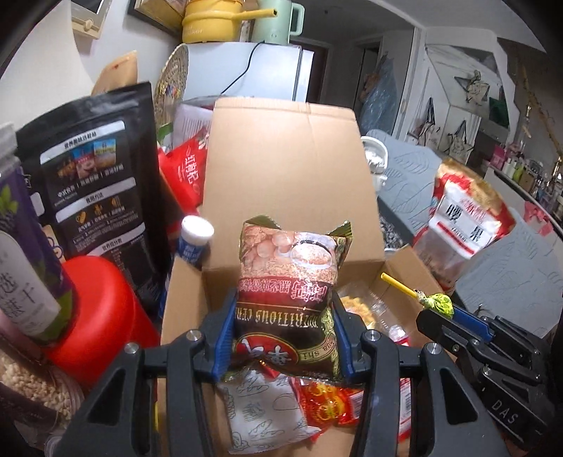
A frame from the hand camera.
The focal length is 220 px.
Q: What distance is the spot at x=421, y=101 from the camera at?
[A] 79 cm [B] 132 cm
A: B
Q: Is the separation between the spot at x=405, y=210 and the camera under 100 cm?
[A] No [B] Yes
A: B
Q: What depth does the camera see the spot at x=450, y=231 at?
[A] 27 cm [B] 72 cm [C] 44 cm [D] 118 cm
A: A
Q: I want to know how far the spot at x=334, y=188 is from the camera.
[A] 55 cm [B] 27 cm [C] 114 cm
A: B
